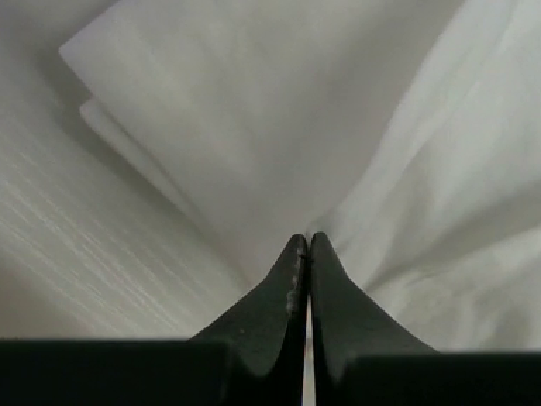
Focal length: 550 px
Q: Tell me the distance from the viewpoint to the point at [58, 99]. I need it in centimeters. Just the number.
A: 17.0
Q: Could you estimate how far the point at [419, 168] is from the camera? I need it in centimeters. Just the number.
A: 19.2
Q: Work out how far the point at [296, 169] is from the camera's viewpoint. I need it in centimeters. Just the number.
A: 18.7
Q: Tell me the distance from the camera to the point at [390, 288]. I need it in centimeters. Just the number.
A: 21.1
